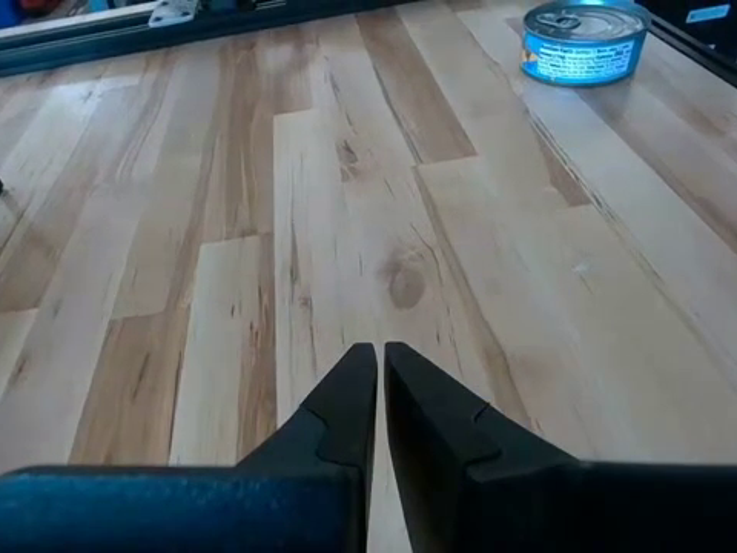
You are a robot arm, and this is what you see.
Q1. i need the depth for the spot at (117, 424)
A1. Around 20.4 centimetres

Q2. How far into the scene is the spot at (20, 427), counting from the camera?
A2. Around 20.7 centimetres

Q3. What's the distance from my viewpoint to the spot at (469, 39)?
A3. Around 45.4 centimetres

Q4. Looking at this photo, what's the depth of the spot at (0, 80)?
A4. Around 50.6 centimetres

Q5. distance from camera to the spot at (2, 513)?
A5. Around 3.4 centimetres

